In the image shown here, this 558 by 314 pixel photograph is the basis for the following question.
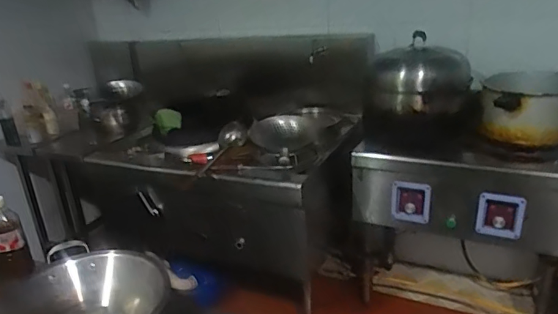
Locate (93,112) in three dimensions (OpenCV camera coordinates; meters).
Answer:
(-0.880, -0.208, 2.228)

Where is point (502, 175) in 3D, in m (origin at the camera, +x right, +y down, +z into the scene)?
(0.798, 0.070, 1.775)

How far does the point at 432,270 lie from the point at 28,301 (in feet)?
7.074

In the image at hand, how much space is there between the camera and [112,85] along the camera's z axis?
2.550 metres

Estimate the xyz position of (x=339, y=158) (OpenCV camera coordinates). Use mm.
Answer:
(311, 13, 2509)

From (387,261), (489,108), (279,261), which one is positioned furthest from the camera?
(387,261)

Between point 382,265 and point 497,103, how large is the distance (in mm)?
1184

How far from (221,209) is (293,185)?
17.24 inches

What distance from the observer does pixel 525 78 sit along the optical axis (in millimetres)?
1942

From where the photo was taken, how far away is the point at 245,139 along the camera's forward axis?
2090mm

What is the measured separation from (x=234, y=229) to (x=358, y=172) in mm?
576

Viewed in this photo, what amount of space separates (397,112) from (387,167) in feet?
0.729

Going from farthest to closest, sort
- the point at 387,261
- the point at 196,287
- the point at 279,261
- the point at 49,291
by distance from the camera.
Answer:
the point at 387,261 > the point at 196,287 > the point at 279,261 > the point at 49,291

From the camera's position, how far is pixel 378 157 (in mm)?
1943

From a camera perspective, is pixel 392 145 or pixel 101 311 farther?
pixel 392 145

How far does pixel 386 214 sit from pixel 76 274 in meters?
1.306

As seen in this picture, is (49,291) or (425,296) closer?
(49,291)

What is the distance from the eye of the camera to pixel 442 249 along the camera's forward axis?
2602 mm

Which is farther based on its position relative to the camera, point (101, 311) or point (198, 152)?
point (198, 152)

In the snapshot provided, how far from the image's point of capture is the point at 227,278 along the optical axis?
7.221 feet

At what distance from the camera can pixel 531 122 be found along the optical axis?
1.822 meters

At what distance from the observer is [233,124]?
2100mm

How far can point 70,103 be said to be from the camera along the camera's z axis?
2.591 meters
